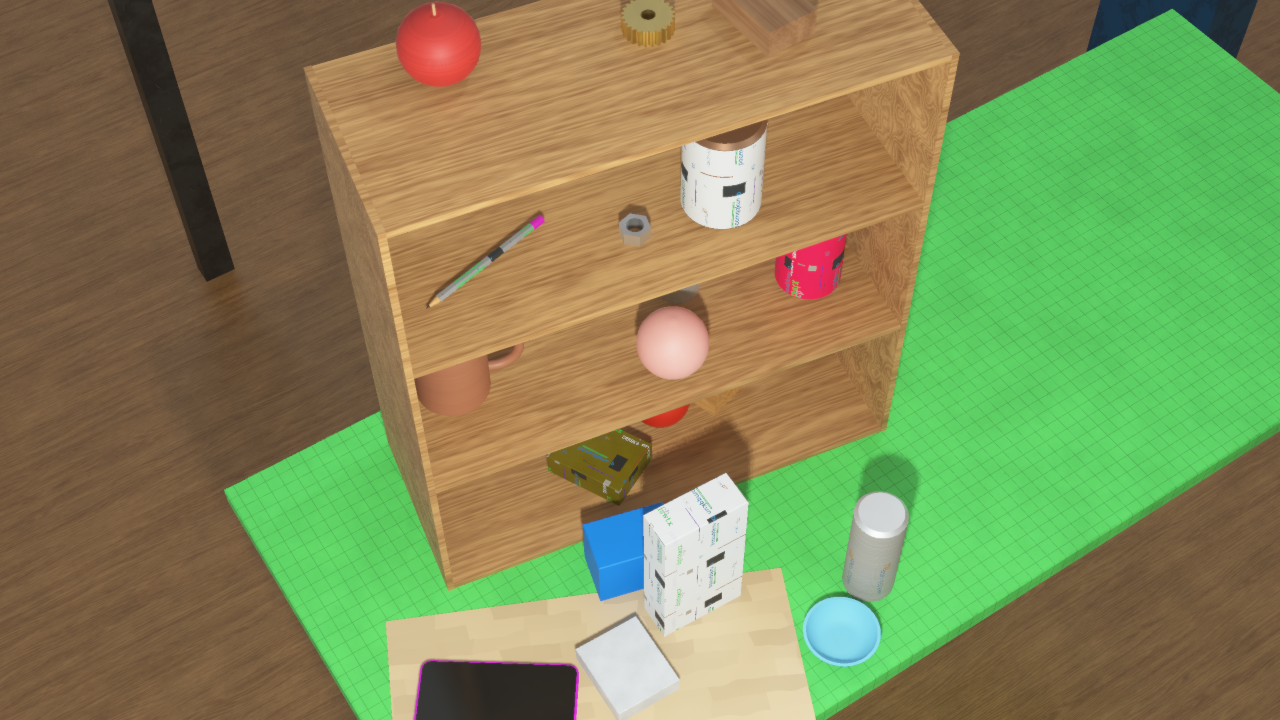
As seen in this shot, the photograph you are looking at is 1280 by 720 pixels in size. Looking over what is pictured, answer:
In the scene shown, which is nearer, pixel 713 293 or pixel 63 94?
pixel 713 293

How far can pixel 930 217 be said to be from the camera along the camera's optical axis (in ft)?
6.645

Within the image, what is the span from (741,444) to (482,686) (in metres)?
0.390

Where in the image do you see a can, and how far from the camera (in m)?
(724, 177), 1.464 m

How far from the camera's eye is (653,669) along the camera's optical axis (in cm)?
164.3

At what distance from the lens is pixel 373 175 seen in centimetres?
131.9

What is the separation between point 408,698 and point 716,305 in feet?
1.627

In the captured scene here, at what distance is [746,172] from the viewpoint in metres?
1.467

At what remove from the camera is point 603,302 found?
147.4cm

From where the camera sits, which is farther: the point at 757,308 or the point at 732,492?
the point at 757,308

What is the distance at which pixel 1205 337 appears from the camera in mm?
1914

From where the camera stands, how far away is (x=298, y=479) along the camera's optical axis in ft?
5.926

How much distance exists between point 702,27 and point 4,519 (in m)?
1.892

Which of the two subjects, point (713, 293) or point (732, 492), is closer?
point (732, 492)

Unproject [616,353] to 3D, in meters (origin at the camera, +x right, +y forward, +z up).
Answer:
(-0.023, 1.669, 0.006)

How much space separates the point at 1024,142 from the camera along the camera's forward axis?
2099 mm

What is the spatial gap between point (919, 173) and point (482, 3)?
7.350 feet

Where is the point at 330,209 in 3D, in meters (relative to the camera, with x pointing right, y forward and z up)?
(-0.599, 3.255, 0.291)
